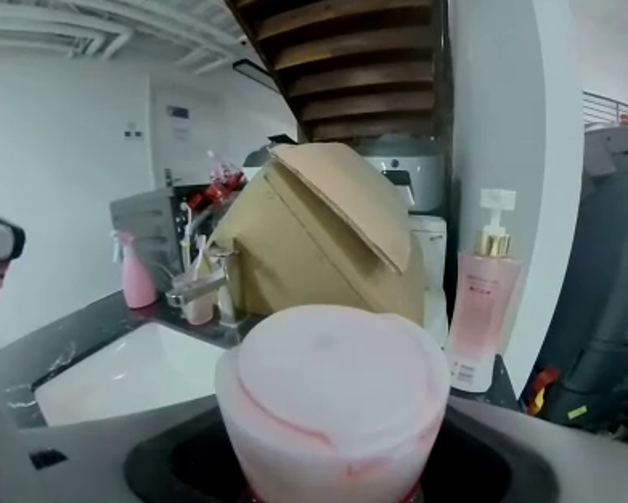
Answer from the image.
[request] Need depth of pixel x=322, y=61 from the camera. (in centimeters)
[reply] 158.1 centimetres
[request] distance from camera to pixel x=362, y=132? (in centimeters)
[reply] 215.4 centimetres
[request] I want to know how far pixel x=545, y=307 is from the camera. (in centimeters)
[reply] 42.3 centimetres
[request] Depth check: is pixel x=476, y=203 in front of pixel x=183, y=188 from the camera's point of view?
[reply] nope
[request] Which is at a greater distance from the camera, pixel x=379, y=164 or pixel x=384, y=265?
[reply] pixel x=379, y=164
